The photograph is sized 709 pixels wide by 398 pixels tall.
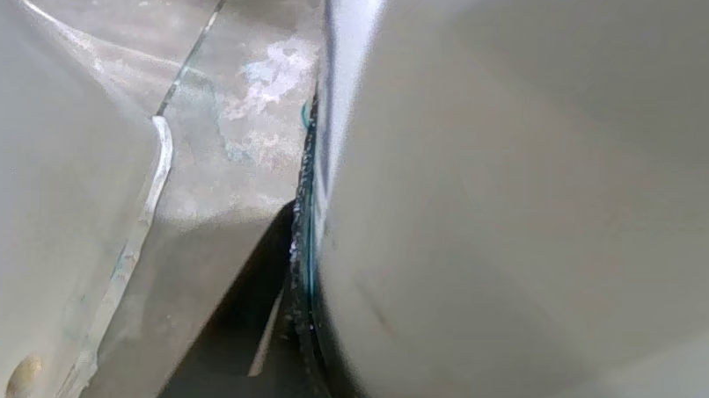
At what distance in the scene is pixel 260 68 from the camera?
0.33 meters

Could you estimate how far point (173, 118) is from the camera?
311mm

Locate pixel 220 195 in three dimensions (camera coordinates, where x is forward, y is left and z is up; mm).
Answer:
(294, 68, 1)

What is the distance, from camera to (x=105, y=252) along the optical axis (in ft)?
0.85

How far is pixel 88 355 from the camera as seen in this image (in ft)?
0.83

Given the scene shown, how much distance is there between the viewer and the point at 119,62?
0.32 metres

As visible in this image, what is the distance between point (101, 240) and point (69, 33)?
0.436ft

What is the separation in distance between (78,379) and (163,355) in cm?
3.5

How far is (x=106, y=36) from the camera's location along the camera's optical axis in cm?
32.7

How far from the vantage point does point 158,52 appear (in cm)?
32.8

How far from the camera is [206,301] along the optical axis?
0.885 feet

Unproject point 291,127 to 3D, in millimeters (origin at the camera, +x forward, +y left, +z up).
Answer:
(317, 34, 38)

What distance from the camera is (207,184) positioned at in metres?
0.30

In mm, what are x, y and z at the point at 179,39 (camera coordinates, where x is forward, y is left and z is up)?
(334, 98, 89)

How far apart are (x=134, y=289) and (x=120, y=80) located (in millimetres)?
117
